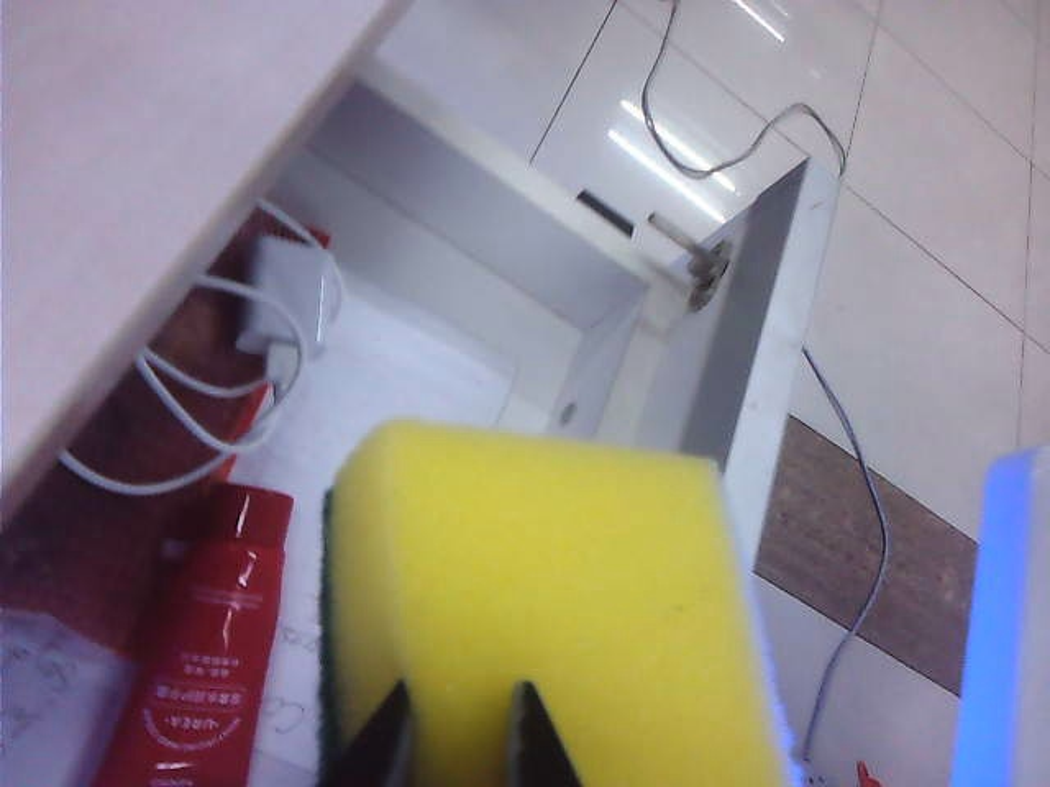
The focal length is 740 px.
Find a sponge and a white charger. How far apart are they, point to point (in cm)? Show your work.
Sponge: at (558, 609), depth ≈ 11.0 cm
White charger: at (292, 295), depth ≈ 32.7 cm
Offset across the image ≈ 13.4 cm
Depth offset = 32.7 − 11.0 = 21.7 cm
Distance = √(offset across the image² + depth offset²) = √(13.4² + 21.7²) = 25.5 cm
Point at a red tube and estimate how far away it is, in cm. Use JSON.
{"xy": [205, 648], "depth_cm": 27.5}
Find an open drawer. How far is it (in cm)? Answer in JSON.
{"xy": [747, 345], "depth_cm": 30.1}
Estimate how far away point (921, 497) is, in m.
1.394
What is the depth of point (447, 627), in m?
0.101
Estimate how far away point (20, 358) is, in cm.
14.8
